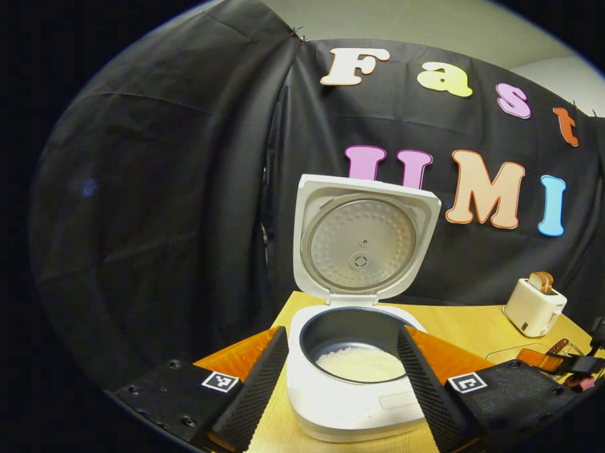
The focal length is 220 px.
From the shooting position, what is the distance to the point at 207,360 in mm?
88

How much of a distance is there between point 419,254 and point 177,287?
0.55 meters

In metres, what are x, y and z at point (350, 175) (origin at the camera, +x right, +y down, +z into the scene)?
(0.161, -0.205, 0.726)

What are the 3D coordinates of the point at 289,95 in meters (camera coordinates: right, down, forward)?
(-0.077, -0.557, 0.683)

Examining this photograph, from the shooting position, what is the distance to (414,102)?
23.36 inches

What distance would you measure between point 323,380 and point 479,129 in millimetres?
902

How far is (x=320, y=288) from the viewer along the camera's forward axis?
359 mm

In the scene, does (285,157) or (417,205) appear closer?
(417,205)

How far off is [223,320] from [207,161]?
56.9 cm

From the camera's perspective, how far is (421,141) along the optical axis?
604 mm

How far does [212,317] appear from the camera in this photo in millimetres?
614

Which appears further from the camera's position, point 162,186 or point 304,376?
point 162,186

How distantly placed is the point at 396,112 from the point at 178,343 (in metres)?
1.08

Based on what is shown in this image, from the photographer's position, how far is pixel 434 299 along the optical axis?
666 millimetres

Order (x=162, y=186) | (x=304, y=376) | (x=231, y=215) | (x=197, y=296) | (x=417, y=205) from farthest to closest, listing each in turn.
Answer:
(x=231, y=215) > (x=197, y=296) > (x=162, y=186) > (x=417, y=205) > (x=304, y=376)

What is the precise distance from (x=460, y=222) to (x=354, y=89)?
69.8cm

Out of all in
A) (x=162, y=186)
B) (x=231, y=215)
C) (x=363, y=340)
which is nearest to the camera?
(x=363, y=340)

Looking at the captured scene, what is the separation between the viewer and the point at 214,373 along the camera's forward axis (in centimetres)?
7.1

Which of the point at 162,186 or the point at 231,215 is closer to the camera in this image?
the point at 162,186

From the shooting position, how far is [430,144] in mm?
591

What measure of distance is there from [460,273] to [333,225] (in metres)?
0.63

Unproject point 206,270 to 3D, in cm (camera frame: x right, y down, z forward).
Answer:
(-29.1, 14.3, 58.9)

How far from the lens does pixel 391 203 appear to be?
0.975 feet
